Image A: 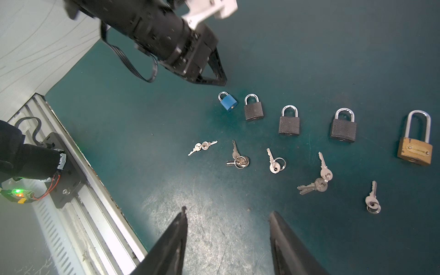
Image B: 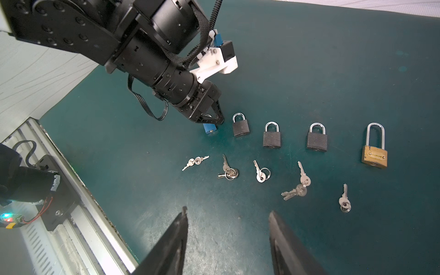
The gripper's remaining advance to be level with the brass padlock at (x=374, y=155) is 5.4 in.
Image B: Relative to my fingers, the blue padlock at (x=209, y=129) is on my left.
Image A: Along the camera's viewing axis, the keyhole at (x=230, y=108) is 11.7 in out.
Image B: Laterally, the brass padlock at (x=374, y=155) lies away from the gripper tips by 9.1 in to the right.
